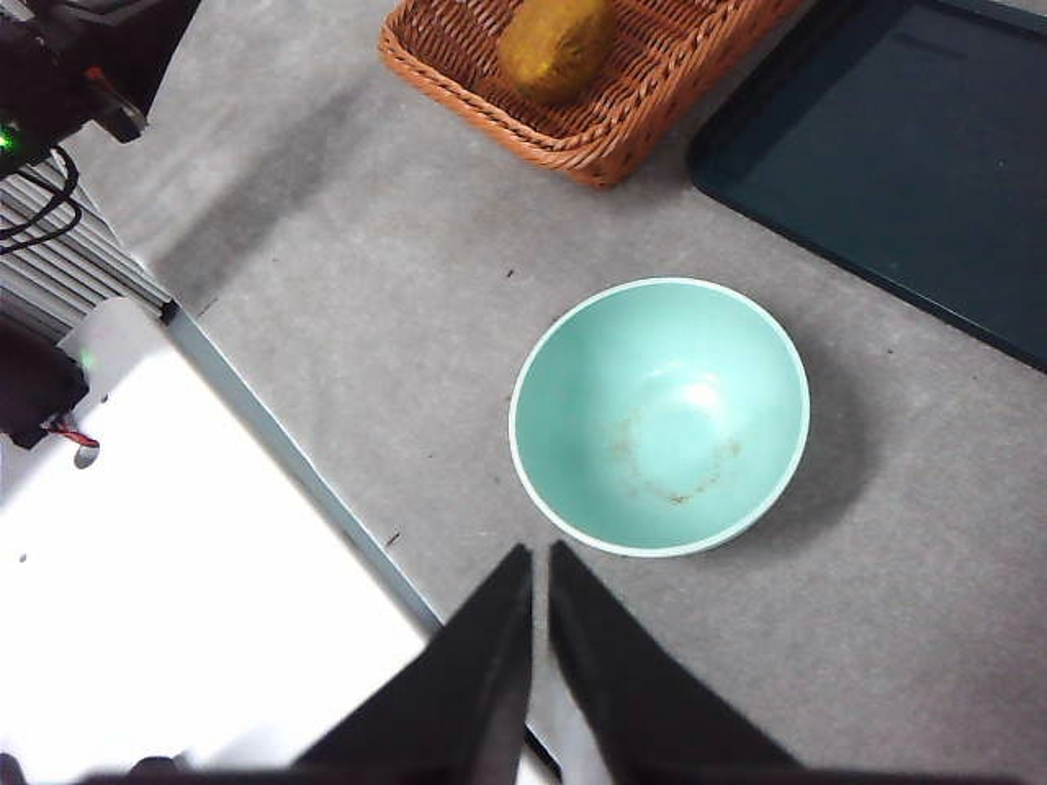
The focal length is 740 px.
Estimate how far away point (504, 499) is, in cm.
36.1
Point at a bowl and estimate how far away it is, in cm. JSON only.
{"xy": [661, 419], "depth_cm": 34.7}
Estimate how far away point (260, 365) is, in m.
0.448
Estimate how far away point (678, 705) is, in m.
0.075
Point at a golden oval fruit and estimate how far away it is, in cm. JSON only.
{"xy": [558, 44], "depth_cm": 40.9}
